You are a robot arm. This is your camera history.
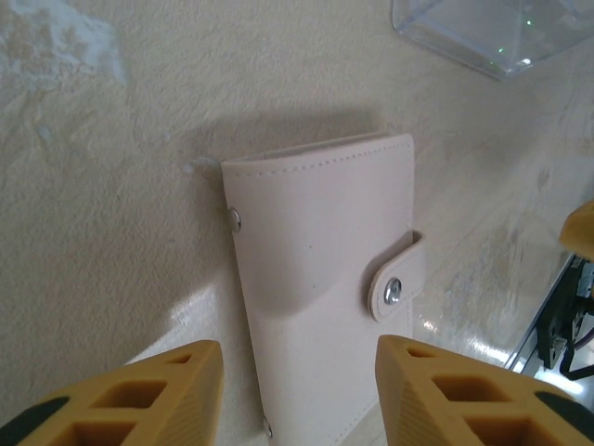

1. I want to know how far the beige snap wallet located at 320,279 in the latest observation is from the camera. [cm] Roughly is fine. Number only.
11
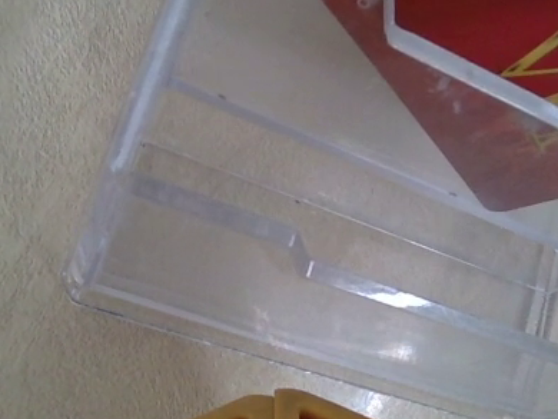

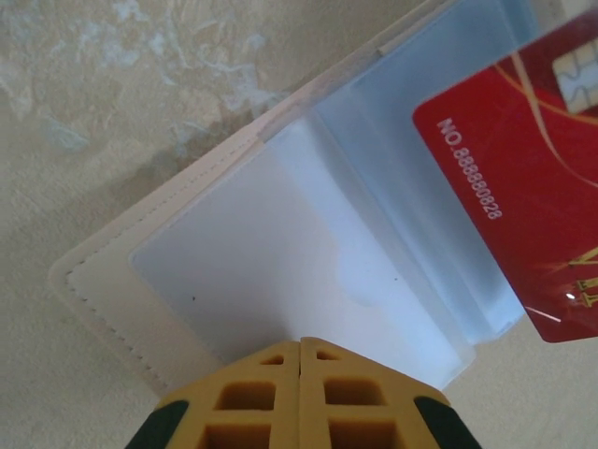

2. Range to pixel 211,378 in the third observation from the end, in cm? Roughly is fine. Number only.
8
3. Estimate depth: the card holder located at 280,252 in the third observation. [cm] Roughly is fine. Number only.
11
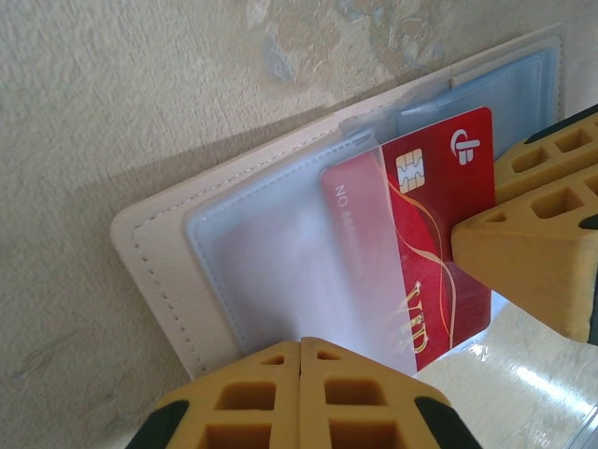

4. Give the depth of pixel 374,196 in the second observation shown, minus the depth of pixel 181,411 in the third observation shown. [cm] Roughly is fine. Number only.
6
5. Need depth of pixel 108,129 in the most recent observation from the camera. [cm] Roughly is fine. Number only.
7
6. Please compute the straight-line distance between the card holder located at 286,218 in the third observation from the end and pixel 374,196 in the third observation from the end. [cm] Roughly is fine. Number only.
2
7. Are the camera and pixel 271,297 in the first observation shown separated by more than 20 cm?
Nope.
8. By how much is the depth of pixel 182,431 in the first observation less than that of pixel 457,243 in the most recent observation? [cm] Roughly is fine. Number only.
5
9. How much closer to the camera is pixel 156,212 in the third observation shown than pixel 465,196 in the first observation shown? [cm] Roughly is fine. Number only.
10
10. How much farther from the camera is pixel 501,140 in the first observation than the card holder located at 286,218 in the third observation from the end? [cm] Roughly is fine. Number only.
10
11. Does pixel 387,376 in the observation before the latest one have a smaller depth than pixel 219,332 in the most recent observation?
Yep.
